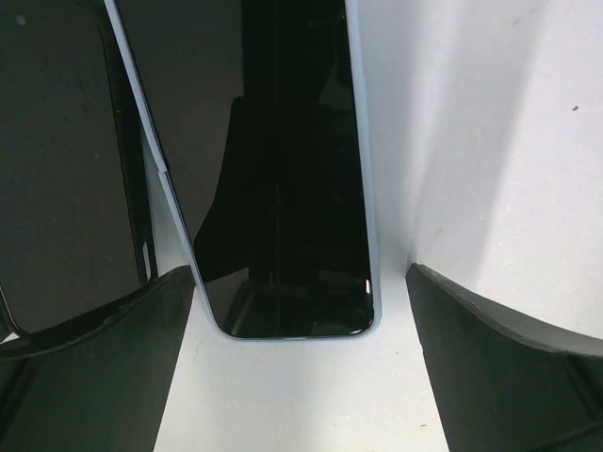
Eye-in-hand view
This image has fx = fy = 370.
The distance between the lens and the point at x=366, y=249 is 14 cm.
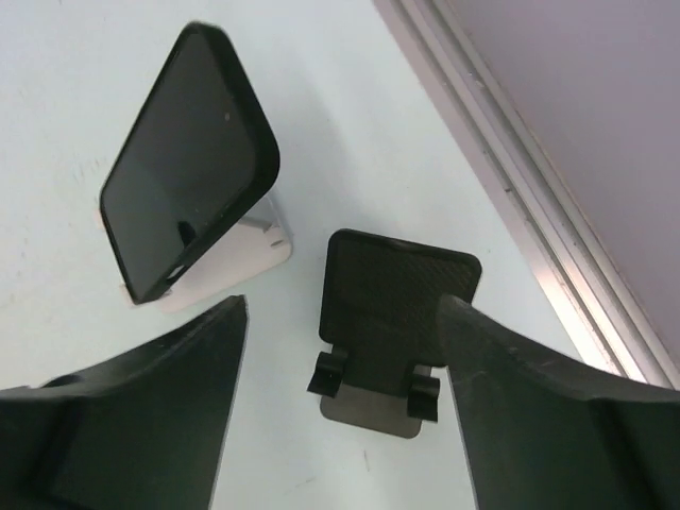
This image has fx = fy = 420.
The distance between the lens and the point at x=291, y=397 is 30 cm.
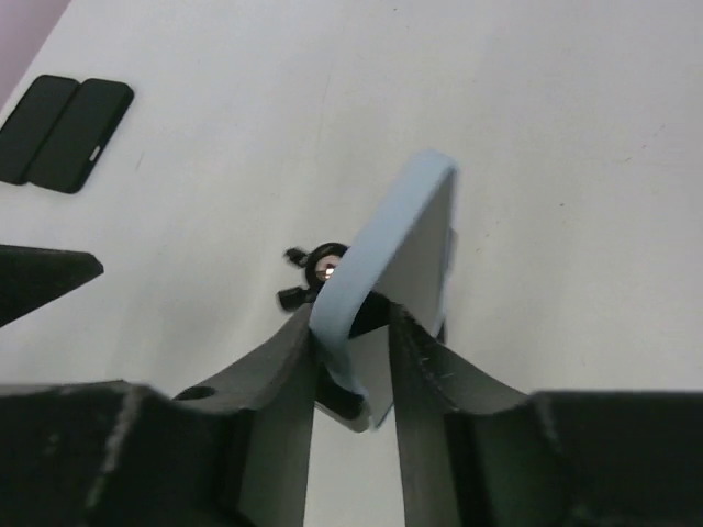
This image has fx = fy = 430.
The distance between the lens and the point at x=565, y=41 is 43 cm.
